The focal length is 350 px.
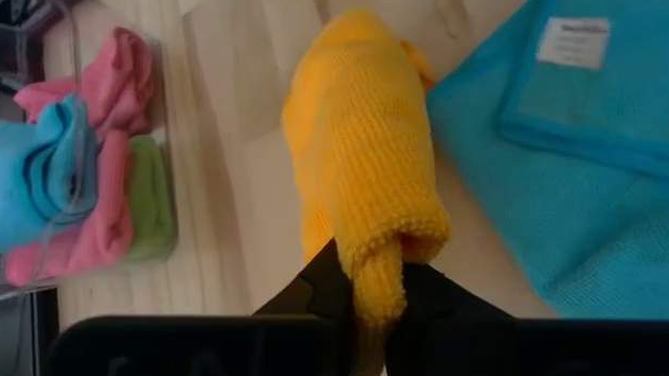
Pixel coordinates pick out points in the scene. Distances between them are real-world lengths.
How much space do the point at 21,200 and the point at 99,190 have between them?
1.84 inches

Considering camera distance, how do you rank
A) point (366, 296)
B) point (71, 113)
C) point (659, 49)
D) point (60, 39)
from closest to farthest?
point (366, 296) < point (659, 49) < point (71, 113) < point (60, 39)

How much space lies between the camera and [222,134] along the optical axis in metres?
0.297

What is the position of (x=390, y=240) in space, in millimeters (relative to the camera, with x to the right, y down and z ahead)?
(13, 12, 79)

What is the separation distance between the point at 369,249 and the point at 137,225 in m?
0.267

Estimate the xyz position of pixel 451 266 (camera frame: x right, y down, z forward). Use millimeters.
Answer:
(69, 47, 205)

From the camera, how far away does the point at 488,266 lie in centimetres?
19.6

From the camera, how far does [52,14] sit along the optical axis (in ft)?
1.423

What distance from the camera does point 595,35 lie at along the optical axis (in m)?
0.174

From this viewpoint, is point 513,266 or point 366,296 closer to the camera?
point 366,296

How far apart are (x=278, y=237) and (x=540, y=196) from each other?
0.172 meters

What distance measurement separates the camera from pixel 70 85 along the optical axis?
34.6 centimetres

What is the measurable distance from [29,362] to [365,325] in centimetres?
47.4

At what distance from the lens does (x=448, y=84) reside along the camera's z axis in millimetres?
208

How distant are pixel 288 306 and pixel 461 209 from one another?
166 mm

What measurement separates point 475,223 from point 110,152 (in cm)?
27.7

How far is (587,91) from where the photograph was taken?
173mm

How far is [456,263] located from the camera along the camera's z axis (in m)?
0.204

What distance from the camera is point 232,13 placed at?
0.306m

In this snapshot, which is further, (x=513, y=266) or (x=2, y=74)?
(x=2, y=74)

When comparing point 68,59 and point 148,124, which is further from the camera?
point 68,59

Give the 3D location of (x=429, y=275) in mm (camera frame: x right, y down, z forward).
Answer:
(21, 19, 75)

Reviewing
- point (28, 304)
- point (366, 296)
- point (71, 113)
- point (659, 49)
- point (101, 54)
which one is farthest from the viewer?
point (28, 304)
